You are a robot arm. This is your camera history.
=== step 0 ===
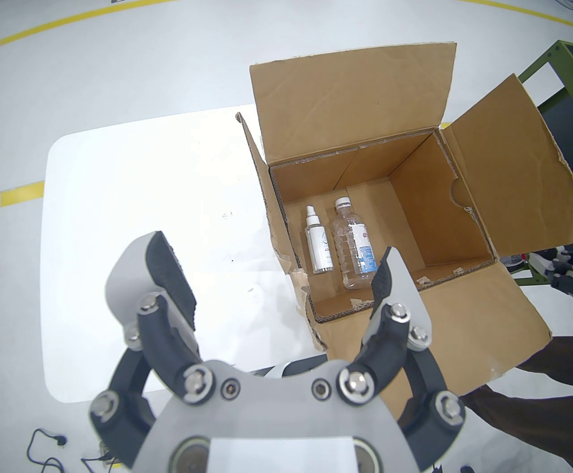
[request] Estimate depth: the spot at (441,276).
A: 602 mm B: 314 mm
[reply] B
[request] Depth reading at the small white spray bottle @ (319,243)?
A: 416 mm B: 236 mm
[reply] A
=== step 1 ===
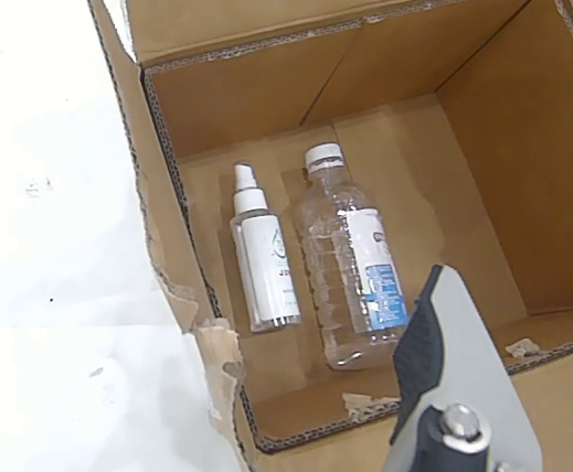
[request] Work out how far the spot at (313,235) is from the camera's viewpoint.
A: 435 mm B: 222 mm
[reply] A
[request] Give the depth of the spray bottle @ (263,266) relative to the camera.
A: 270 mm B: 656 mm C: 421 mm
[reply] C
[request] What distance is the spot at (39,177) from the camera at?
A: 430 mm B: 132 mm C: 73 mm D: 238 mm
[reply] A
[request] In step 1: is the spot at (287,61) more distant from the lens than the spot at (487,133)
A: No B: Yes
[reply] A
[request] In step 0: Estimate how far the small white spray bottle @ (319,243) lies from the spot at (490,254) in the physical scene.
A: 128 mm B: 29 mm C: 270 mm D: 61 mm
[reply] C
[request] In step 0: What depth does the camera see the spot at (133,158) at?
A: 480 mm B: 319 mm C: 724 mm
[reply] A
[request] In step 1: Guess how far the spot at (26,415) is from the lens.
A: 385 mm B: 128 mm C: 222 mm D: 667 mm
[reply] A
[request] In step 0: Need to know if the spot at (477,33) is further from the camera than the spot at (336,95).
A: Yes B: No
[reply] A
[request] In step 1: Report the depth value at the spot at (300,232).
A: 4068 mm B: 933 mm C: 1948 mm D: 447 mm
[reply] D
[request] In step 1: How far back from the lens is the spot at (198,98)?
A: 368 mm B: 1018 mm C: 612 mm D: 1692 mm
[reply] A
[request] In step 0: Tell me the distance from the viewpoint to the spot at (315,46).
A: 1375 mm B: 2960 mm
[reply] A
